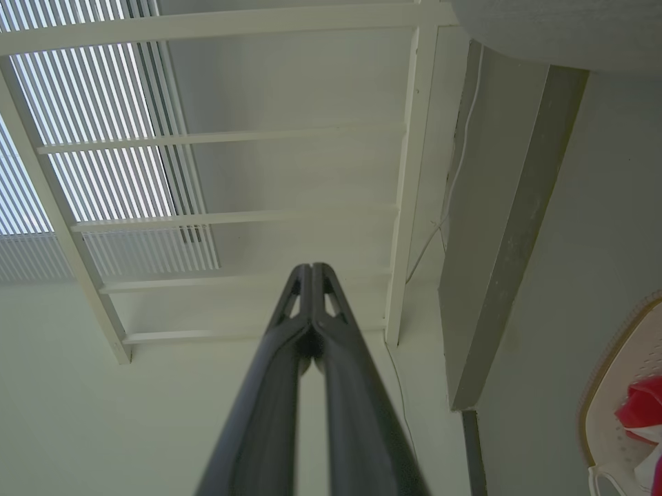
farther target (pixel column 423, row 273, pixel column 543, row 350):
pixel column 423, row 273
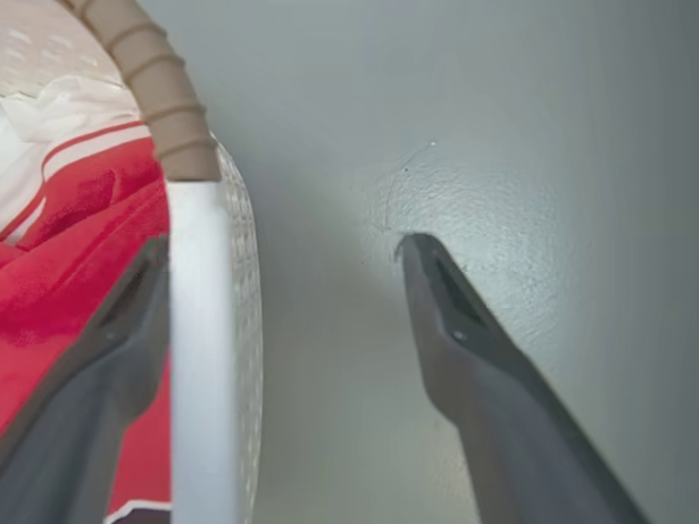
farther target (pixel column 93, row 375, pixel column 84, row 184):
pixel column 84, row 184
